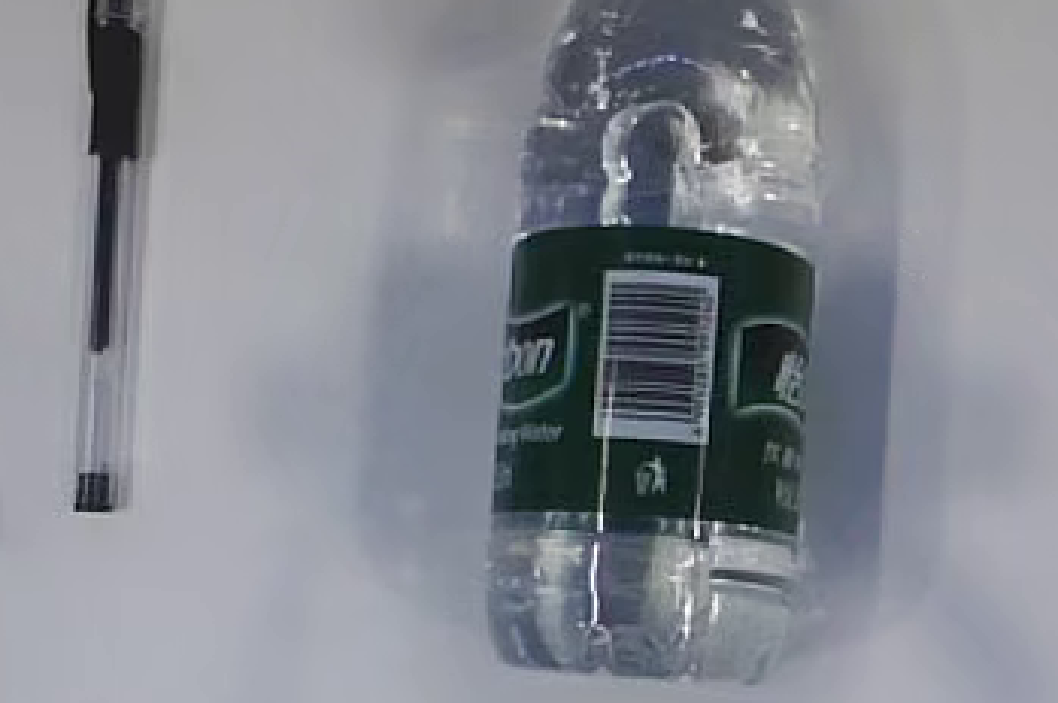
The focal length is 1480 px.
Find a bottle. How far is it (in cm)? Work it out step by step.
Pixel: (647, 543)
Endpoints: (521, 239), (808, 251)
Span in the image = √((808 − 521)² + (251 − 239)²) = 287 px
True span ≈ 5.5 cm
Depth = focal length × true span ÷ span in the image = 1480 × 5.5 ÷ 287 = 28.4 cm
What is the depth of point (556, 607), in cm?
27.0
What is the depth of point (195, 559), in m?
0.337
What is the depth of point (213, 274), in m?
0.344
